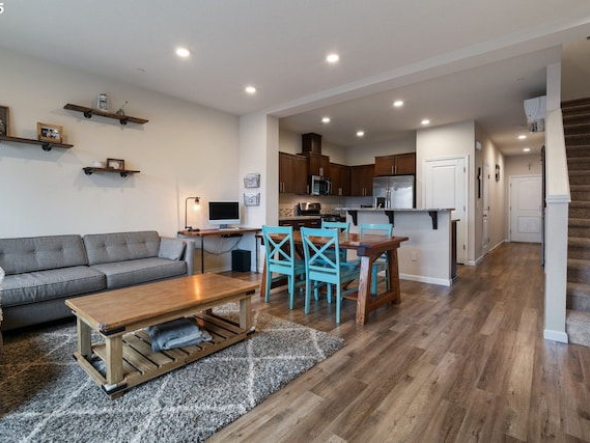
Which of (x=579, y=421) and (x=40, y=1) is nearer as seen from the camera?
(x=579, y=421)

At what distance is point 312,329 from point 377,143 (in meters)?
6.19

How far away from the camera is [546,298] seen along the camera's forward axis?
2.67 metres

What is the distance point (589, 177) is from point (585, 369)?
3.00 m

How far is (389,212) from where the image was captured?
15.9 ft

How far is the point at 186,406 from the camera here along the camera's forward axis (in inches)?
67.7

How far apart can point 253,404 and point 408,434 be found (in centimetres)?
82

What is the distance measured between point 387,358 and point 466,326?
1.11 meters

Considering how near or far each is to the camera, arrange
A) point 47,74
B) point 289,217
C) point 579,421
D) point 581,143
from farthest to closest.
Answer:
point 289,217 → point 581,143 → point 47,74 → point 579,421

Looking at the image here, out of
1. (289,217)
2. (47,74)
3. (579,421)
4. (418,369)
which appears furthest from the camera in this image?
(289,217)

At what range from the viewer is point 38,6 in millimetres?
2472

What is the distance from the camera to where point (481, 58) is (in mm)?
3186

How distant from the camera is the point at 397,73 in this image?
3.63 m

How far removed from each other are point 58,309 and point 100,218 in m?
1.38

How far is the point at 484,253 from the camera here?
6.90 meters

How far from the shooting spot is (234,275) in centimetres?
501

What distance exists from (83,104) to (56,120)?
0.37 meters

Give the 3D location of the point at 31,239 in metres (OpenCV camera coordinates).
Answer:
(-2.74, 0.18, 3.18)

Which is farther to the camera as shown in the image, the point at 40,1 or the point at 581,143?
the point at 581,143

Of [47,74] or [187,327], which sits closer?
[187,327]

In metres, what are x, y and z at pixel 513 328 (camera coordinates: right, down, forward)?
(1.99, 0.97, 2.89)

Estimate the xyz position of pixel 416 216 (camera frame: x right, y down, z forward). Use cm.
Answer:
(181, -8, 471)

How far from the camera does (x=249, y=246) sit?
5.57m
